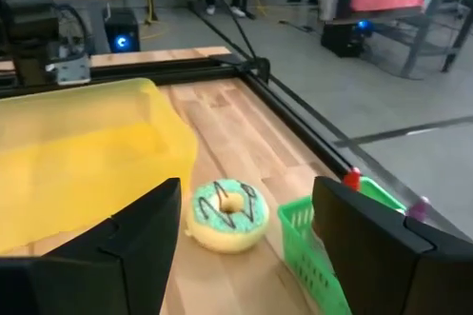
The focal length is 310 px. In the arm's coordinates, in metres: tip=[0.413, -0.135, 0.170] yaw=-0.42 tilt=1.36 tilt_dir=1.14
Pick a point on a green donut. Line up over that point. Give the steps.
Green donut: pixel (228, 214)
Spot straight below the gripper: below the picture
Error right in the picture ≈ -0.004 m
Error up in the picture ≈ 0.133 m
Picture right, in the arm's axes = (cos(yaw), sin(yaw)) = (cos(-0.42), sin(-0.42)) = (0.913, -0.408)
Picture up, in the arm's axes = (-sin(yaw), cos(yaw)) = (0.408, 0.913)
Move = error right · picture right + error up · picture up = -0.004 · (0.913, -0.408) + 0.133 · (0.408, 0.913) = (0.051, 0.123) m
Goal = tip + move = (0.413, -0.135) + (0.051, 0.123) = (0.464, -0.012) m
Distance to move = √(0.051² + 0.123²) = 0.133 m
Lined up already (within 0.02 m)? 0.133 ≥ 0.02, so no
